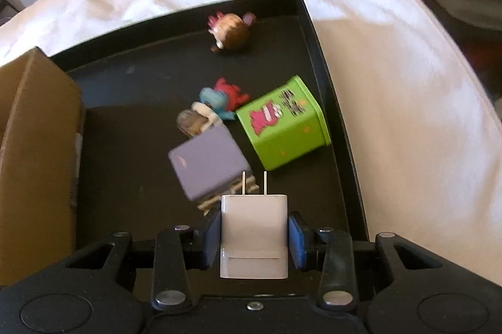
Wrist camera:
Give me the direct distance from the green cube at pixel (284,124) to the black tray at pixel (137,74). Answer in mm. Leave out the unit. 186
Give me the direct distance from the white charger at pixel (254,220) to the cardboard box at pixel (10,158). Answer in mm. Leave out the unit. 177
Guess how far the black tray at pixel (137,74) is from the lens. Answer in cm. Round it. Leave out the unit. 28
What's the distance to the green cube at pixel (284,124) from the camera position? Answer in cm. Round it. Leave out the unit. 18
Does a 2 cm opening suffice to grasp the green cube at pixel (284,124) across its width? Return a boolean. False
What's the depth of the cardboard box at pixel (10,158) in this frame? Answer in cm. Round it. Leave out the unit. 15
